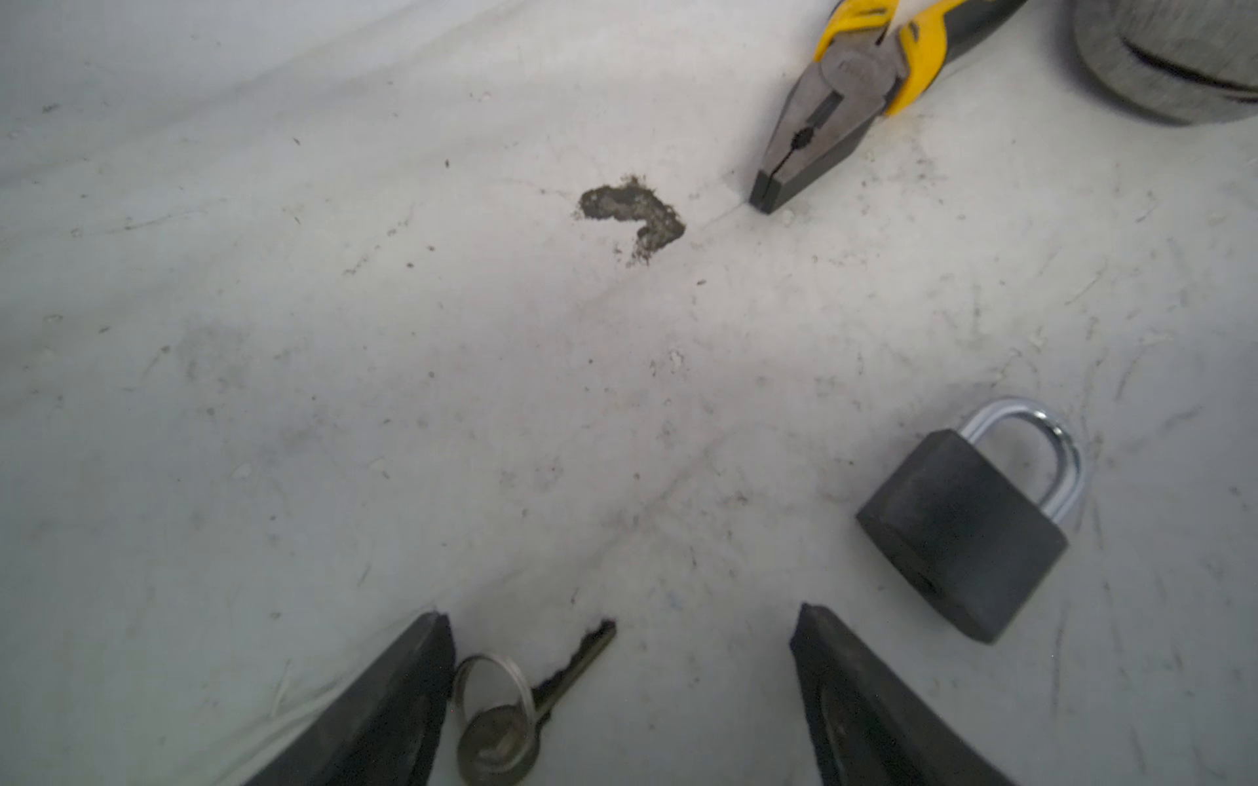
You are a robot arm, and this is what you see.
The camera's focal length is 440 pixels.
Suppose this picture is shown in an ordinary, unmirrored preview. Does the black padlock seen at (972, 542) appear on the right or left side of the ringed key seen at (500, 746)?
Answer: Right
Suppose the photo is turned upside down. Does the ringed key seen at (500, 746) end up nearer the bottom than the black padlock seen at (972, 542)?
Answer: No
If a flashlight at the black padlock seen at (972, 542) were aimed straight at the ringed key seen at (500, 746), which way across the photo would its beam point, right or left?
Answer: Left
